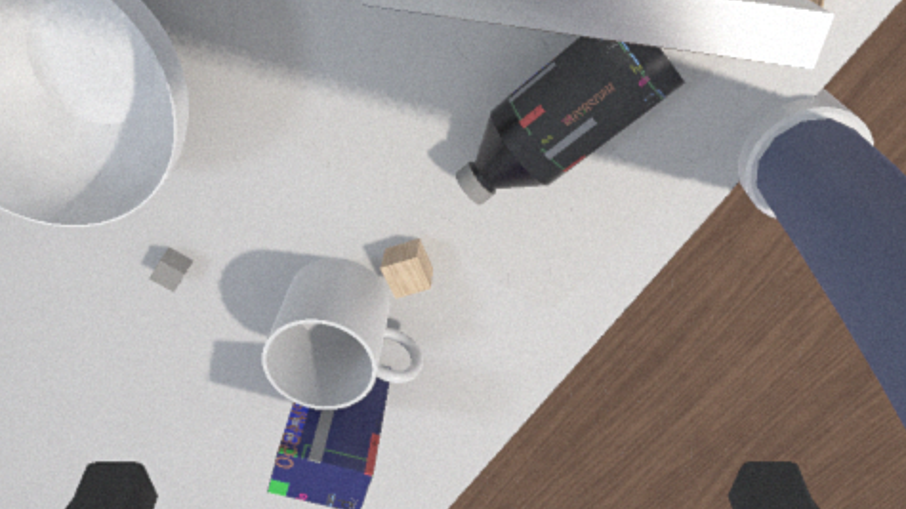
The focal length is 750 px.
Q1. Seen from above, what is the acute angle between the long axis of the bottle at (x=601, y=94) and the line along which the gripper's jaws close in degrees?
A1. 42

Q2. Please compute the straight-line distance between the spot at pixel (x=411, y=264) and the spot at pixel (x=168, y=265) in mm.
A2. 200

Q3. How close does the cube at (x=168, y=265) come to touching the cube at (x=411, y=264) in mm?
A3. 164

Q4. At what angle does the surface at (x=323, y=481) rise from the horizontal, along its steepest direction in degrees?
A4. 0

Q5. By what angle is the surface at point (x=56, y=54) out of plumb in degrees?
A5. 90

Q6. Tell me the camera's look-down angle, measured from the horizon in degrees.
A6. 60

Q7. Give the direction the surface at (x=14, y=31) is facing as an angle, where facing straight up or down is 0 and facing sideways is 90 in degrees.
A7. 37

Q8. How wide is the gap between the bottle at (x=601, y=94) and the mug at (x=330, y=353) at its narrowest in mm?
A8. 124

